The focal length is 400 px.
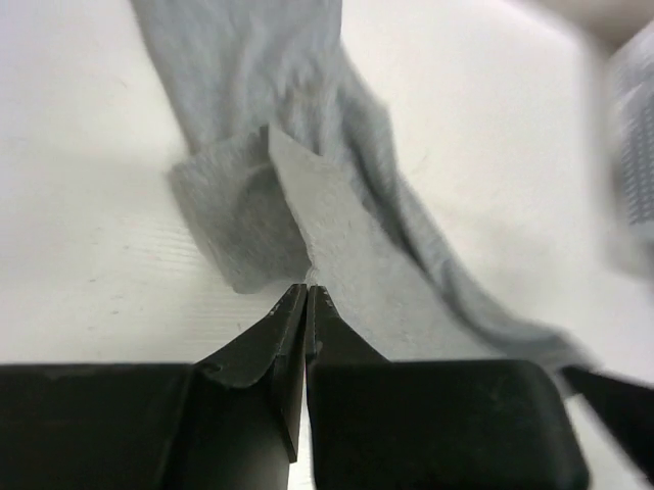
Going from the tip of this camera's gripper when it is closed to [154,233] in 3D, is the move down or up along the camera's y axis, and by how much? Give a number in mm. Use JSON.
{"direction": "up", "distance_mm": 28}

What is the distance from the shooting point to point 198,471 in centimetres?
3.6

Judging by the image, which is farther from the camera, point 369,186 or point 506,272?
point 506,272

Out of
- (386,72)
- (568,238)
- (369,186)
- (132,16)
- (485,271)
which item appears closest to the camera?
(132,16)

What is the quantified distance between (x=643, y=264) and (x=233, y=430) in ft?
2.230

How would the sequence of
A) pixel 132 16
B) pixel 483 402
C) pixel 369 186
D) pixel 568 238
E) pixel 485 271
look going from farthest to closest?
1. pixel 568 238
2. pixel 485 271
3. pixel 369 186
4. pixel 132 16
5. pixel 483 402

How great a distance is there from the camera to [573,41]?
21.35 inches

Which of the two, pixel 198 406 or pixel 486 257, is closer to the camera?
pixel 198 406

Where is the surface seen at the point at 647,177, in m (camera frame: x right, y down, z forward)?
(0.419, -0.094, 0.504)

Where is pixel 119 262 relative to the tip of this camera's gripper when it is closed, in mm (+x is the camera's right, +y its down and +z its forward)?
(-126, -9, 109)

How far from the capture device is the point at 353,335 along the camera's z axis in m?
0.093

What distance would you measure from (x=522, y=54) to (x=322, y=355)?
1.784 feet

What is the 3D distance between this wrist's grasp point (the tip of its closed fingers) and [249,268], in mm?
150

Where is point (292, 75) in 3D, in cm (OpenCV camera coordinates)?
(-2.2, -14.8, 33.4)

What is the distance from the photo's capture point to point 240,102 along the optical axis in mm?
310

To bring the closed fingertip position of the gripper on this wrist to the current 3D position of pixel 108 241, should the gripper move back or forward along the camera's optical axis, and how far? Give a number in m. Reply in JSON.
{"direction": "forward", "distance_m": 0.108}

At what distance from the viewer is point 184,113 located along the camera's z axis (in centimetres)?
28.9

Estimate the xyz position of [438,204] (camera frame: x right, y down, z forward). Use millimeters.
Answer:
(117, -45, 390)

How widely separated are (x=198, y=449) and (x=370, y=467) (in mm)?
16

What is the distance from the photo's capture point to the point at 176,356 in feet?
0.873

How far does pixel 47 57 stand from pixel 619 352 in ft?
2.150

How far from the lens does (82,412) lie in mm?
31

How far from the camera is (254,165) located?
0.300 m

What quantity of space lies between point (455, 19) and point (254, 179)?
317 mm

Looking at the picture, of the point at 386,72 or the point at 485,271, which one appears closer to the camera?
the point at 386,72

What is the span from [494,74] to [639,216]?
0.272m

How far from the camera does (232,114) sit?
306 mm
